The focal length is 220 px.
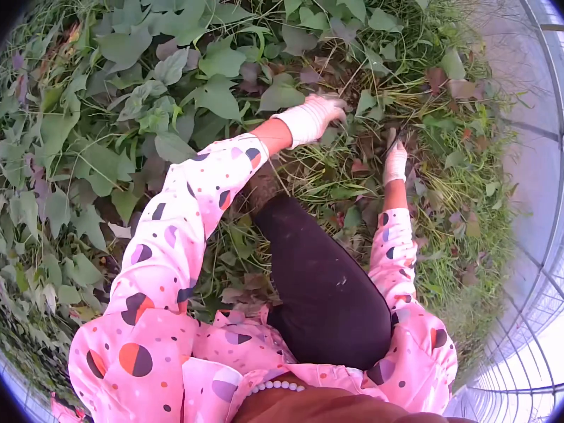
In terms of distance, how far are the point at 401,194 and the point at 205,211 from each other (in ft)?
1.365

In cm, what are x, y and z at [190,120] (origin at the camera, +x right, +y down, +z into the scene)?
(-14.5, -14.2, 29.8)

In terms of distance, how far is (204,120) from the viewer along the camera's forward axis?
34.3 cm

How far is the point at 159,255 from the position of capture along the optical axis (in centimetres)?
20.9

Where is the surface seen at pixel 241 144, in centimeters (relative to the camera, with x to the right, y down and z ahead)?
(-6.1, -9.8, 30.7)

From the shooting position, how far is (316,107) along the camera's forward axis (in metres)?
0.345

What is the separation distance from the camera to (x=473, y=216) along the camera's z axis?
18.57 inches

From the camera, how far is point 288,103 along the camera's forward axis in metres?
0.351

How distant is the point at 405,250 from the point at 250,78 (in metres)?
0.451

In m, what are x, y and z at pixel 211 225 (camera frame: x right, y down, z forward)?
(-0.106, 0.020, 0.314)

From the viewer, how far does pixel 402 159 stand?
449 millimetres

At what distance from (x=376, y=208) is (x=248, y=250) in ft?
1.056

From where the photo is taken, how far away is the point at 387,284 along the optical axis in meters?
0.300

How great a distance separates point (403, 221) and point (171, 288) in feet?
1.434

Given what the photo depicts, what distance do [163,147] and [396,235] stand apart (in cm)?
45.1

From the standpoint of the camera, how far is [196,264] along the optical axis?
26.3 cm

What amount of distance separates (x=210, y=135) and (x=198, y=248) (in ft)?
0.725

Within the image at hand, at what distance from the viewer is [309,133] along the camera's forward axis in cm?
36.0
